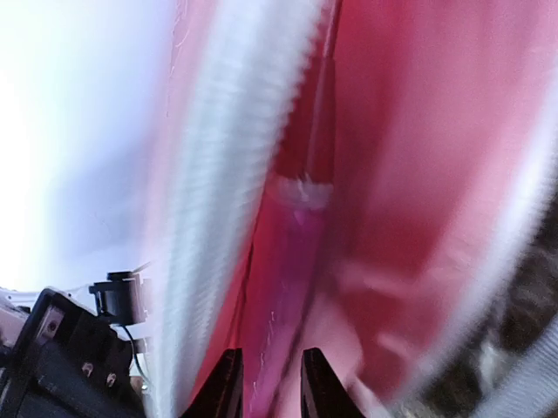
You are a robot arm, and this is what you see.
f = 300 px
Of the spot at pixel (416, 77) and the spot at pixel (57, 303), which lies nearer to the camera?
Answer: The spot at pixel (416, 77).
Okay, the spot at pixel (432, 20) versus the spot at pixel (35, 162): which one's closer to the camera?
Answer: The spot at pixel (432, 20).
depth from camera for the spot at pixel (446, 104)
Answer: About 73 mm.
